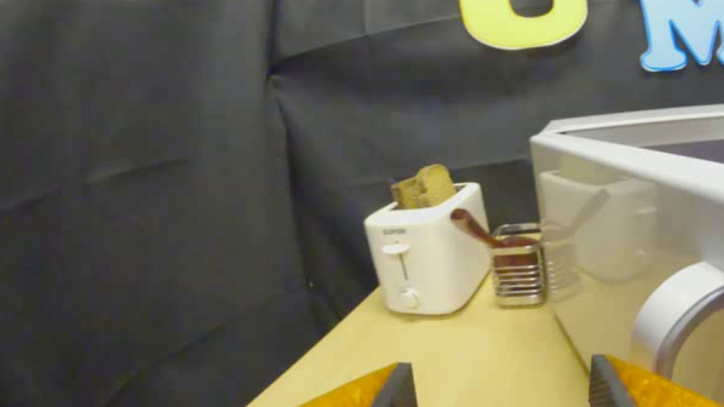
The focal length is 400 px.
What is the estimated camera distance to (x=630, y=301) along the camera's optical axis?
0.182 metres

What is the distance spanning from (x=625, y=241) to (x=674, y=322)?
9.7 cm

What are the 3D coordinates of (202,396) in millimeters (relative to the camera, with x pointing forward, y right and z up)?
(704, -391, -457)

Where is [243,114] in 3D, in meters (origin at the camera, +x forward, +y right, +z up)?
(0.862, -0.288, 0.224)

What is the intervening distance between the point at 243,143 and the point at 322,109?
0.212 m

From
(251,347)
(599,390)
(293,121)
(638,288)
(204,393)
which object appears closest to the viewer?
(599,390)

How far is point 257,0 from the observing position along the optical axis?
34.26 inches

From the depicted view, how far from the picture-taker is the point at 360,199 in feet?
3.068

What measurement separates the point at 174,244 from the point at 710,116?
90.7cm

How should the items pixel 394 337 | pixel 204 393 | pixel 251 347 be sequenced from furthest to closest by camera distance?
1. pixel 251 347
2. pixel 204 393
3. pixel 394 337

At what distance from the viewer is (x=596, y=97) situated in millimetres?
694

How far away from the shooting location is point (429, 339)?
0.483 metres

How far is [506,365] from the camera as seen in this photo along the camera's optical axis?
380 millimetres

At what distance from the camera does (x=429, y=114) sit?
838 millimetres

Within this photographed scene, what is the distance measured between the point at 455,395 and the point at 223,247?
61.4cm

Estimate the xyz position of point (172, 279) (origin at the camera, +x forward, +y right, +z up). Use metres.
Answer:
(0.715, -0.401, -0.168)

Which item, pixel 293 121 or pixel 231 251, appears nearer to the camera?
pixel 231 251

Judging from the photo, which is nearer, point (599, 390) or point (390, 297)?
point (599, 390)

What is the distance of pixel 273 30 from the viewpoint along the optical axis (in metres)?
0.934

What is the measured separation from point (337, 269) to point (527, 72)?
723 mm

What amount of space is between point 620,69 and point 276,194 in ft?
2.813

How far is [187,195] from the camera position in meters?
0.757

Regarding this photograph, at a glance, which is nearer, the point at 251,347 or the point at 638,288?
the point at 638,288
